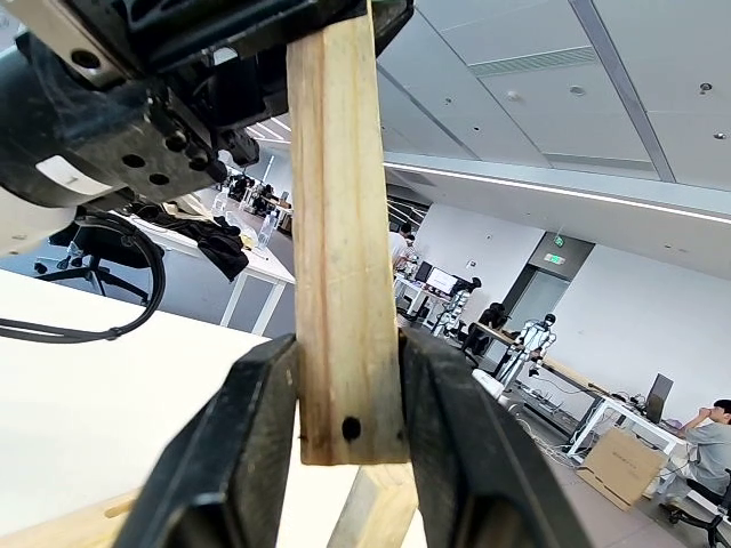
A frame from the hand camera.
Q: Which has the lower depth value, the surface at (300, 104) or the surface at (249, 424)?
A: That's the surface at (249, 424).
Q: What's the 3D distance the surface at (329, 347) to the surface at (83, 191)?
A: About 14cm, straight-line.
Q: distance camera the surface at (83, 191)
A: The depth is 15cm.
Q: From the camera, how far is the surface at (362, 207)?
A: 10cm, roughly.
Q: how far away is the surface at (449, 411) from the camera in this shot
A: 6cm.
Q: Which lies at a shorter distance from the camera: the surface at (112, 155) or the surface at (329, 347)?
A: Should be the surface at (329, 347).
Q: How far from the surface at (362, 207) is the surface at (449, 411)?
A: Close to 6cm.
